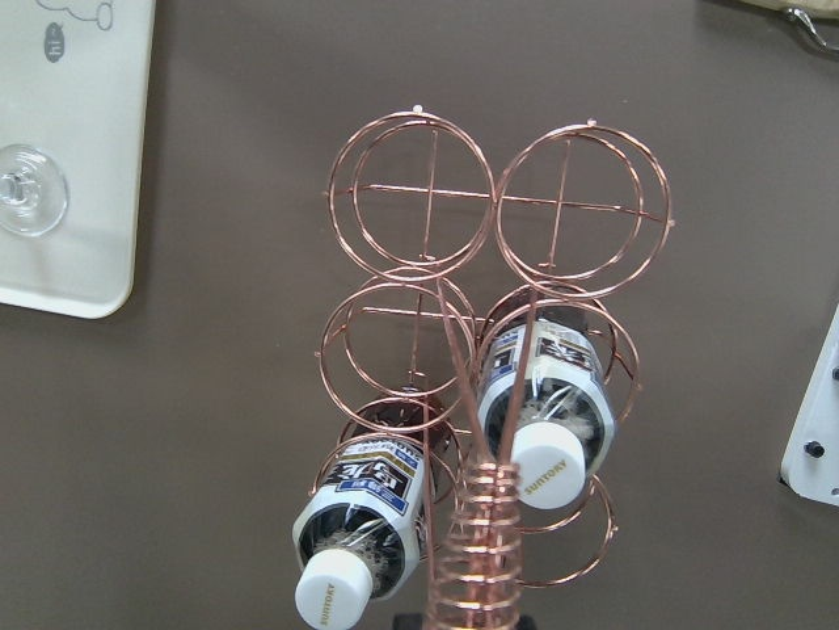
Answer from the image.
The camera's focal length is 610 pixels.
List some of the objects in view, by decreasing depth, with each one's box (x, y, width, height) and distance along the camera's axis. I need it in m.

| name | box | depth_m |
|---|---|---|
| clear suction cup hook | [0, 144, 68, 92] | 0.460 |
| white plastic tray | [0, 0, 155, 318] | 0.442 |
| bottle with white cap | [478, 306, 137, 203] | 0.303 |
| bottle with white cap | [292, 399, 134, 231] | 0.277 |

